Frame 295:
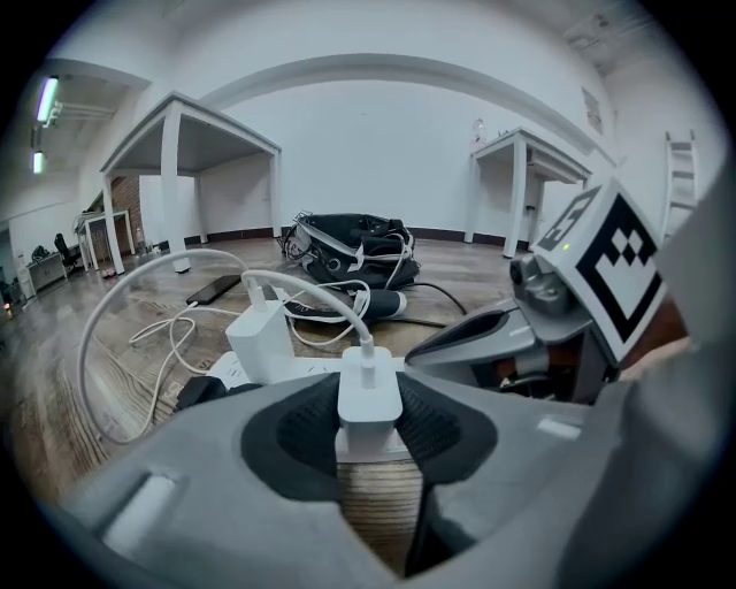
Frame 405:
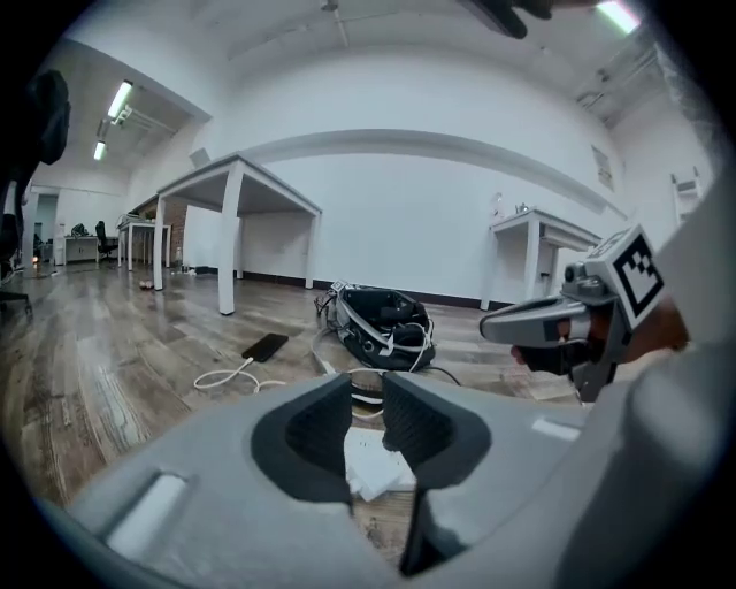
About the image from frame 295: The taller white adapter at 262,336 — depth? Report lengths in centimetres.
11 centimeters

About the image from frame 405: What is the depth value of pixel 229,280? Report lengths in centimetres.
71 centimeters

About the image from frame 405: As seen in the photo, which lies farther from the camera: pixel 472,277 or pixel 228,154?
pixel 472,277

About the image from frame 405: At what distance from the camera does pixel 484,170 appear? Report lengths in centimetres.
125 centimeters

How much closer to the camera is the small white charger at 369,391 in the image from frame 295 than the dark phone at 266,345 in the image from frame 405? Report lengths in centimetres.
42 centimeters

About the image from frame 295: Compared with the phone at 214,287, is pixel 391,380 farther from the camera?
no

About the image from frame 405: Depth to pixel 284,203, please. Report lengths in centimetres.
120 centimeters

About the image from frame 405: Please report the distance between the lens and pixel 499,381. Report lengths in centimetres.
42 centimeters

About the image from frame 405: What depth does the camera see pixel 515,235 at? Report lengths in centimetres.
126 centimeters

